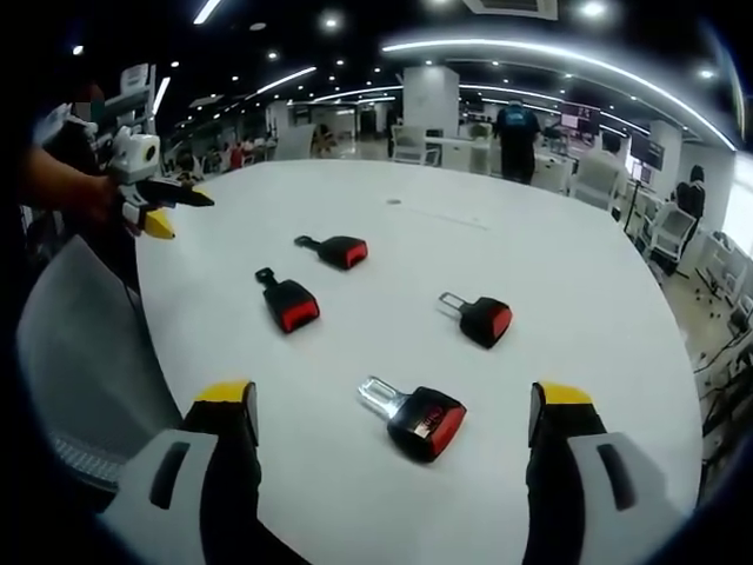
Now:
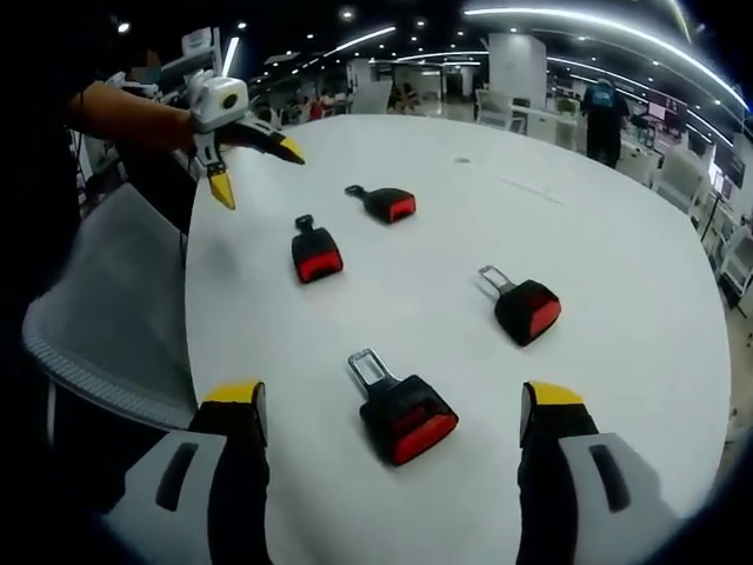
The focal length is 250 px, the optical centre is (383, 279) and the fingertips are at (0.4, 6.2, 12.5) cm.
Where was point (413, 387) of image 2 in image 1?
[424, 395]
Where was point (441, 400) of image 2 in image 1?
[449, 398]
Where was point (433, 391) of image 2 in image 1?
[440, 393]
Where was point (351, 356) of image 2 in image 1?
[358, 386]
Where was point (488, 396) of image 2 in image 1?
[476, 389]
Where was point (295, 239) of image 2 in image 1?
[266, 293]
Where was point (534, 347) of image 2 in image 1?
[499, 347]
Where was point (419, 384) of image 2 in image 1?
[427, 391]
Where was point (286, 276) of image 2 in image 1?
[266, 328]
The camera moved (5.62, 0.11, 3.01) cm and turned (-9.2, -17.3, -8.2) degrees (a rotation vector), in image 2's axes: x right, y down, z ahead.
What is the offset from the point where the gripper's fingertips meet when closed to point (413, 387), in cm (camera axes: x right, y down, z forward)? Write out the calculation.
Same point in image 1: (424, 395)
Lens distortion: small
With the camera's turn undone = (424, 395) rotated by (9.2, 17.3, 8.2) degrees = (487, 367)
Shift in x = 487 - 413 = 74 px
Pixels from centre = 487 - 383 = 104 px
Depth = (focal length * move right - pixels from centre * move ahead) / shift = (250 * 5.62 - 104 * 3.01) / 74 = (1405 - 313.04) / 74 = 1091.96 / 74 = 14.8 cm
Right of the camera: about 1.9 cm
Down from the camera: about 6.9 cm
From the fingertips = (right, down, depth) - fingertips = (1.9, 6.9, 14.8) - (0.4, 6.2, 12.5) = (1.5, 0.7, 2.3) cm
Is that point where the fingertips would close? no
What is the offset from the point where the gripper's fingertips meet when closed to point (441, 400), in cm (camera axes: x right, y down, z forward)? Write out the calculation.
Same point in image 1: (449, 398)
Lens distortion: significant, but it mostly cancels in the depth
With the camera's turn undone = (449, 398) rotated by (9.2, 17.3, 8.2) degrees = (514, 377)
Shift in x = 514 - 441 = 73 px
Pixels from centre = 514 - 383 = 131 px
Depth = (focal length * move right - pixels from centre * move ahead) / shift = (250 * 5.62 - 131 * 3.01) / 73 = (1405 - 394.31) / 73 = 1010.69 / 73 = 13.8 cm
Right of the camera: about 3.6 cm
Down from the camera: about 7.5 cm
From the fingertips = (right, down, depth) - fingertips = (3.6, 7.5, 13.8) - (0.4, 6.2, 12.5) = (3.2, 1.3, 1.3) cm
Is that point where the fingertips would close? maybe
